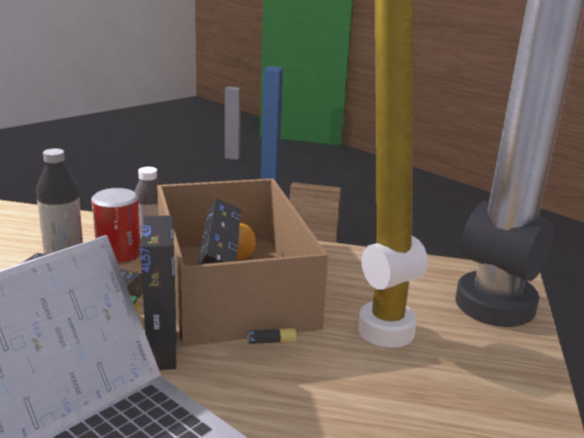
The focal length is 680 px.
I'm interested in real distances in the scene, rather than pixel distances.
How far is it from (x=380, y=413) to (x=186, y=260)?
46.6 centimetres

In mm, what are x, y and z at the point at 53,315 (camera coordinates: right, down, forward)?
(-271, 109, 772)

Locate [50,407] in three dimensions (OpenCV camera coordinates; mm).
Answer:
(-265, 207, 746)

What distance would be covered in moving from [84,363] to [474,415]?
0.465 m

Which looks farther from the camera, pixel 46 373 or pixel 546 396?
pixel 546 396

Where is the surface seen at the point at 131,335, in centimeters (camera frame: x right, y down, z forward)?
(-19.5, 14.2, 82.9)

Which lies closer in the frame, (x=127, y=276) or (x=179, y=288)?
(x=179, y=288)

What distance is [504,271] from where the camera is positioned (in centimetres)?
98.7

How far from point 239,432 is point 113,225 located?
467 mm

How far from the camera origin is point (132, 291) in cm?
100.8

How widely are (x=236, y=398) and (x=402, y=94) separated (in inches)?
16.76

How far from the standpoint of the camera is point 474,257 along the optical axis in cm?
100.9

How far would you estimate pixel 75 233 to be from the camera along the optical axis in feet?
3.588

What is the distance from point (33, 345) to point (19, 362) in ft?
0.076

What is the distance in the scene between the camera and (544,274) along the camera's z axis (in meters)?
2.765

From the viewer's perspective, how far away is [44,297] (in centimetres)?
77.0

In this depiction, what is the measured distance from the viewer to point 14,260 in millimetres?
1123

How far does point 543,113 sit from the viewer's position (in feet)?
2.942

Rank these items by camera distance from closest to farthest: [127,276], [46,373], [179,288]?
[46,373] < [179,288] < [127,276]

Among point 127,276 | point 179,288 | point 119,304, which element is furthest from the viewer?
point 127,276

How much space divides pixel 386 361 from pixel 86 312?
1.289ft

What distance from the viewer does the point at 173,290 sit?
826 mm
